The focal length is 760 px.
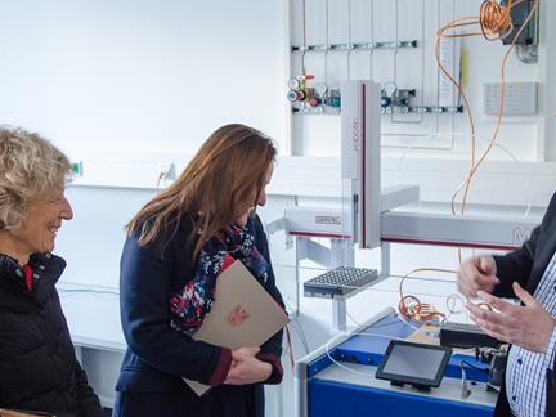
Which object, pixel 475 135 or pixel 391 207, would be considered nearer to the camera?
pixel 391 207

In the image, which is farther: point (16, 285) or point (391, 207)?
point (391, 207)

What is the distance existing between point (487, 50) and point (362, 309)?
1164mm

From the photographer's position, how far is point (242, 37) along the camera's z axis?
3353mm

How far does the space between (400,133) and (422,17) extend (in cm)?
46

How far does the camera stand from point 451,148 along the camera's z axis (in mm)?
3012

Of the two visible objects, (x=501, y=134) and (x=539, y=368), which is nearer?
(x=539, y=368)

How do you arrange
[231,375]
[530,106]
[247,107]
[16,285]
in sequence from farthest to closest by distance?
[247,107], [530,106], [231,375], [16,285]

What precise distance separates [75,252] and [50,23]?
118 centimetres

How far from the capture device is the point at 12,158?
1459 millimetres

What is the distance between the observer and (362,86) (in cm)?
198

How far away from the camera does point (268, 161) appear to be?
185cm

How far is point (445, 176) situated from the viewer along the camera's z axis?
9.72ft

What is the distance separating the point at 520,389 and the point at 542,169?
4.35 ft

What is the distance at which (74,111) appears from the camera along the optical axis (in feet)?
12.5

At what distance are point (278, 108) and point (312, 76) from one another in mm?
206

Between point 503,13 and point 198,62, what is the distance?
1.40 metres

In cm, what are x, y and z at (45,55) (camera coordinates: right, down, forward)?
(-119, -78, 386)

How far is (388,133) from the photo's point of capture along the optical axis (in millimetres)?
3108

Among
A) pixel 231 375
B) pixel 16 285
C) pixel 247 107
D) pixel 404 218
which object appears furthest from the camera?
pixel 247 107

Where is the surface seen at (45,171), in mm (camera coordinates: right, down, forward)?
(-458, -72, 1485)

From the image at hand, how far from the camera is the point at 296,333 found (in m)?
3.40

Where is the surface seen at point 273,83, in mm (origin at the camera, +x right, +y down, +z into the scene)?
(-20, -548, 3305)
